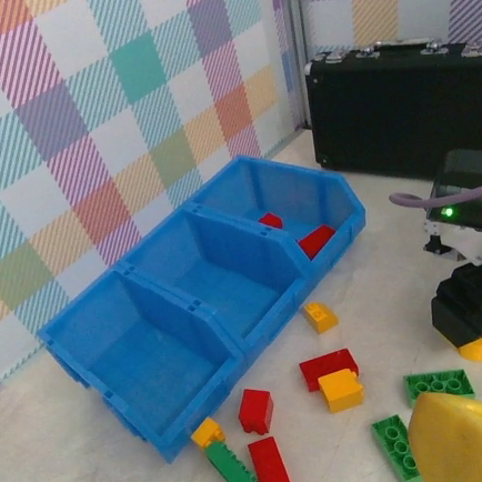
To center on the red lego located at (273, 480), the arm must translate right.
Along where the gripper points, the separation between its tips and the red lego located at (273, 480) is 0.24 m.
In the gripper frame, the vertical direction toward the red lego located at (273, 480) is down.
